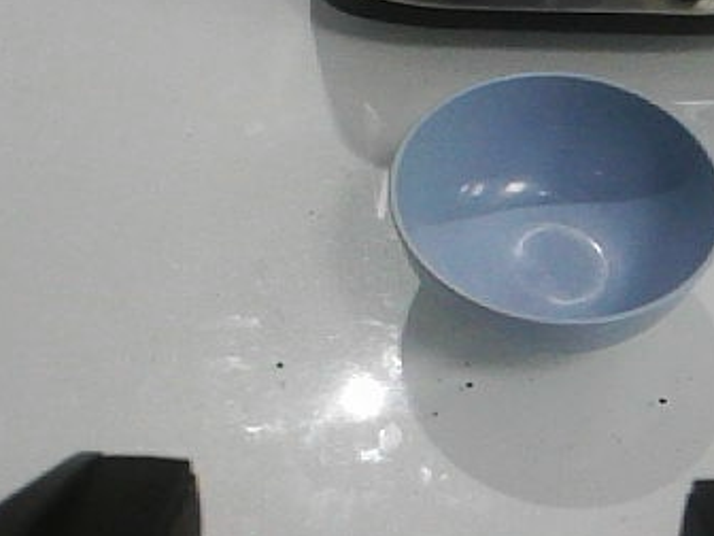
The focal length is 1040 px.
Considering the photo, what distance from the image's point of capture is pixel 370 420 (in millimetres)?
417

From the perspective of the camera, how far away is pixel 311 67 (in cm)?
55.1

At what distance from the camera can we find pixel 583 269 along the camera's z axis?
0.451 m

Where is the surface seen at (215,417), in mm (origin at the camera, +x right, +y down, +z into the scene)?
(-56, 60, 422)

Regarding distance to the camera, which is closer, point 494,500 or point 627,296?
point 494,500

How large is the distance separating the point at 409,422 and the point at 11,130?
0.254 meters

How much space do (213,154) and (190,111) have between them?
33 millimetres

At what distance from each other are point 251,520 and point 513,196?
187mm

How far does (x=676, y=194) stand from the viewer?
437 mm

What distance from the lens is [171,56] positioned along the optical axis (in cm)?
56.0

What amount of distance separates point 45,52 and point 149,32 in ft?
0.175

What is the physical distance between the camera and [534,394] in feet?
1.378

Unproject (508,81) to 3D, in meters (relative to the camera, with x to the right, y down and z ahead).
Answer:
(0.066, -0.081, 0.452)

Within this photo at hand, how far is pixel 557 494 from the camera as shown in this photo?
39.2 cm

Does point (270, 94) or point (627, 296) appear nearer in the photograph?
point (627, 296)

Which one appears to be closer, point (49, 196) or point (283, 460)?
point (283, 460)

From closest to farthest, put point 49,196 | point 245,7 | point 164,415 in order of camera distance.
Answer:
1. point 164,415
2. point 49,196
3. point 245,7

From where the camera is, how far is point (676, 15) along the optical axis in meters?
0.520

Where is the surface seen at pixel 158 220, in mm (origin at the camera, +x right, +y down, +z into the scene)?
(-90, -22, 490)

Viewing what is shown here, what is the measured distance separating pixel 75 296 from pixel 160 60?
15.3 centimetres

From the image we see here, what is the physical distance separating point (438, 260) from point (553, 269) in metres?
0.051

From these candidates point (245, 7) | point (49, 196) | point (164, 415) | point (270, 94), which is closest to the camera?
point (164, 415)

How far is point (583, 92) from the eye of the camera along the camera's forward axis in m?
0.452
